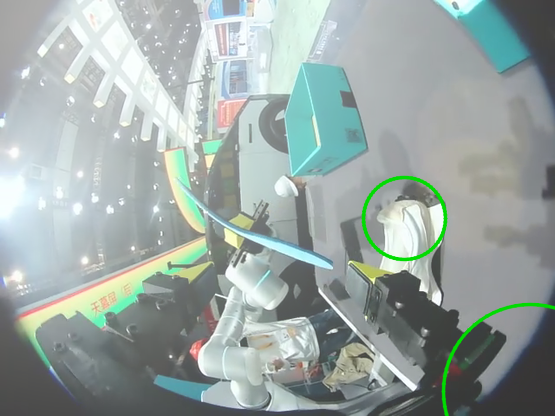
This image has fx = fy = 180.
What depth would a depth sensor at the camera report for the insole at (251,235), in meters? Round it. About 0.2 metres
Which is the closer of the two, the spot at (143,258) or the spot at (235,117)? The spot at (235,117)
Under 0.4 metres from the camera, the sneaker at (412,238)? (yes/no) Yes
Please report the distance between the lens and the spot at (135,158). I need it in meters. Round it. About 4.9 metres
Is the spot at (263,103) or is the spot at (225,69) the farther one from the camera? The spot at (225,69)
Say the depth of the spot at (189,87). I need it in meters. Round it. About 6.4 metres
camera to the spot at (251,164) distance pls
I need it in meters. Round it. About 2.7 metres
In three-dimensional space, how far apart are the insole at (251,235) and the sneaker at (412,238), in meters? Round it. About 0.2 metres
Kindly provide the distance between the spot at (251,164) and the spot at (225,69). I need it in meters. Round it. About 6.2 metres
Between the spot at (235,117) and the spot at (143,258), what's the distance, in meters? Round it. About 5.7 metres
